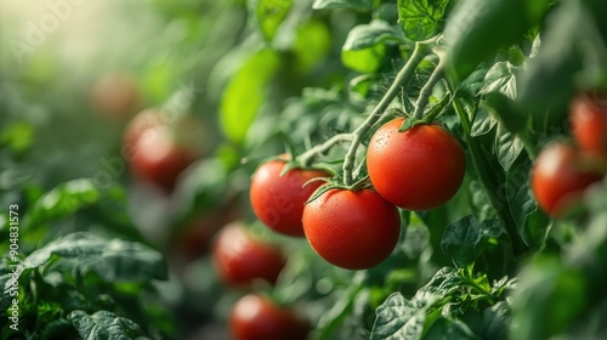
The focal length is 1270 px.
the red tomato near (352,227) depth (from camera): 655 millimetres
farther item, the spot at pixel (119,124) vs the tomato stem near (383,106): the spot at pixel (119,124)
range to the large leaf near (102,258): 783 millimetres
